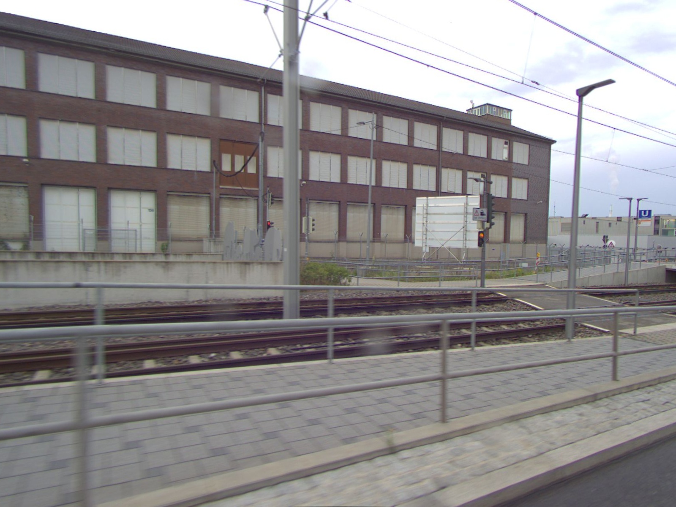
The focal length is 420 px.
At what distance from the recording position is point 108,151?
103 feet

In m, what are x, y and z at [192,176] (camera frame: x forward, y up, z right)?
(33.95, 6.00, -11.78)

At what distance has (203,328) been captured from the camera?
844 centimetres

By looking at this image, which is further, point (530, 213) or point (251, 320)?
point (530, 213)

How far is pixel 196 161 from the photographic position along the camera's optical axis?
34.2 metres

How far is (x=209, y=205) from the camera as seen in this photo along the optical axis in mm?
34716

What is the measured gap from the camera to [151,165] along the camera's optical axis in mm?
32463

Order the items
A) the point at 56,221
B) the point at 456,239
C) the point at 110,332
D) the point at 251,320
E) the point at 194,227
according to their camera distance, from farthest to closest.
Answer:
the point at 194,227
the point at 56,221
the point at 456,239
the point at 251,320
the point at 110,332

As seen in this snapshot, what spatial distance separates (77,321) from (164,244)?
26.3 metres

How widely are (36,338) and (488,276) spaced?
1842 cm

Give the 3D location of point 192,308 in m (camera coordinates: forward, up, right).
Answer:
(10.68, -1.34, -3.71)

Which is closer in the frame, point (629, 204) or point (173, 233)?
point (629, 204)

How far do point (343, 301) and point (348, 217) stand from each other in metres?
29.3

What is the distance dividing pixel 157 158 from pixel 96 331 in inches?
1101

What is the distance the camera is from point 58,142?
29.8 m

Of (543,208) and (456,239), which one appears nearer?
(456,239)

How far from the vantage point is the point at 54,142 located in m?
29.7

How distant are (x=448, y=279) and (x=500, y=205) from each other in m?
37.8

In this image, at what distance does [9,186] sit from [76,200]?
3.94 meters

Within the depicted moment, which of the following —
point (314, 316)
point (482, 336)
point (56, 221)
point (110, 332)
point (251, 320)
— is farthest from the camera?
point (56, 221)

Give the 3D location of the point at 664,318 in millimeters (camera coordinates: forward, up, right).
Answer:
(10130, -1545, 8026)

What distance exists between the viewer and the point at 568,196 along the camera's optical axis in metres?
7.63

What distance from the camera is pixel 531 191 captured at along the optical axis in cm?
5534
